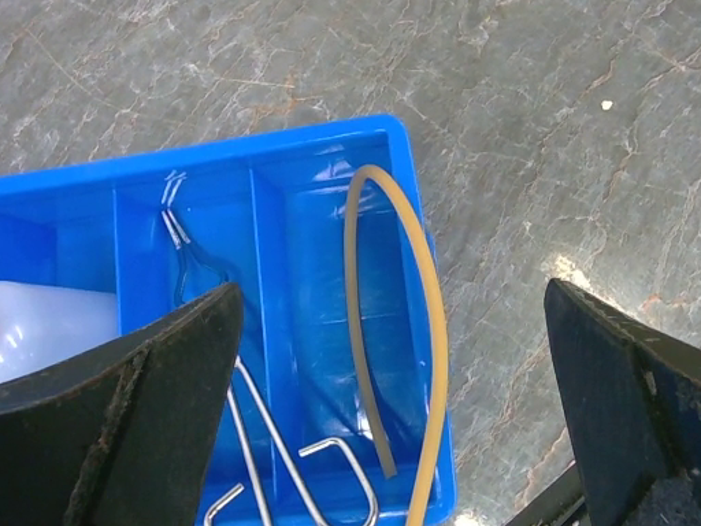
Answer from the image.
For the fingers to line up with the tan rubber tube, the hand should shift 1.1 cm left.
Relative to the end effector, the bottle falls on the left.
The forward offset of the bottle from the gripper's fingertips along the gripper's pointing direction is 4.2 cm.
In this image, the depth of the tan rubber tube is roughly 27.7 cm.
